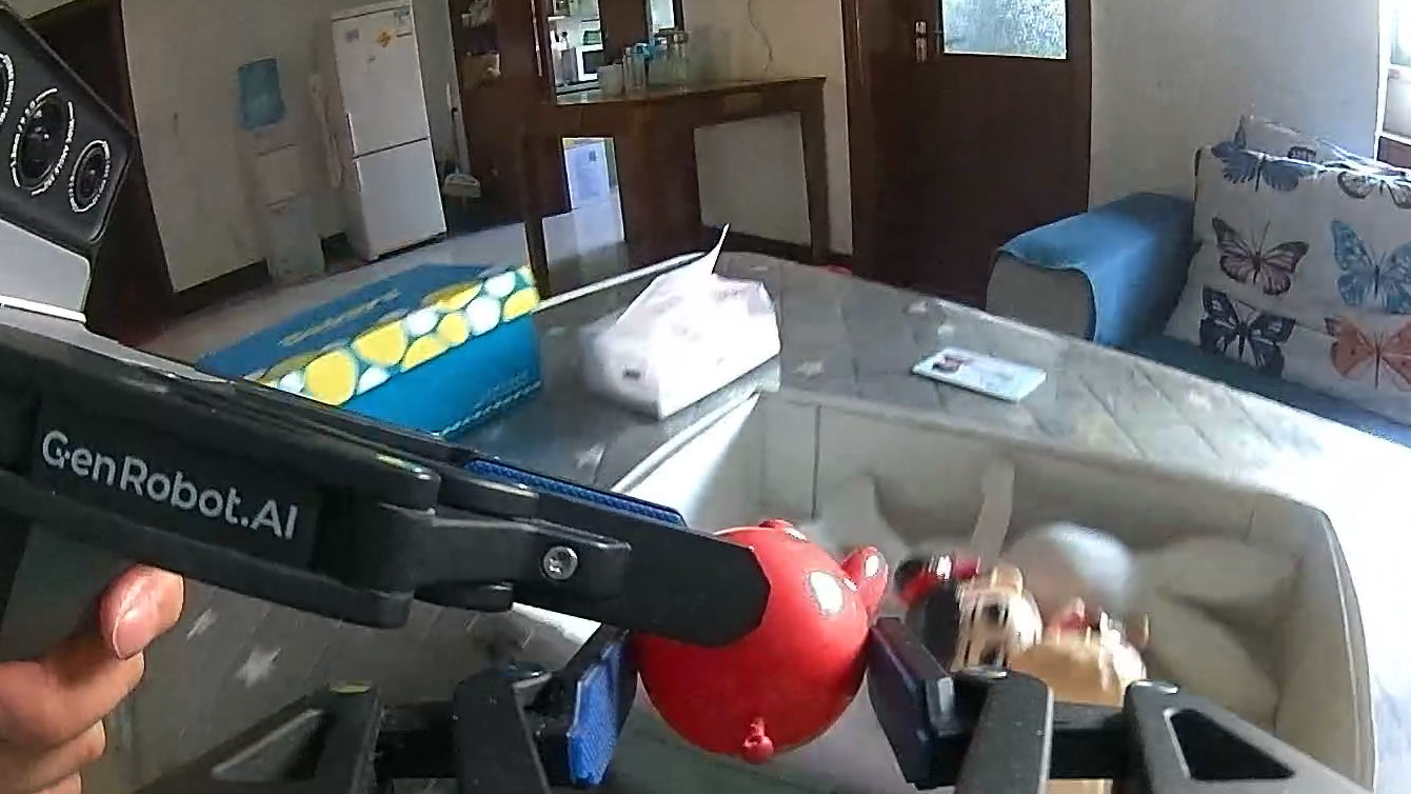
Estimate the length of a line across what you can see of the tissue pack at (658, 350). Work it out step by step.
Physical span ≈ 14.7 cm
Endpoints: (590, 390), (765, 289)
Span in the image = sqrt((765 - 590)^2 + (390 - 289)^2) = 202 px
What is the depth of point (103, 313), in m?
3.281
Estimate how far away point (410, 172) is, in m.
3.917
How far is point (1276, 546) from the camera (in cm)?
28.0
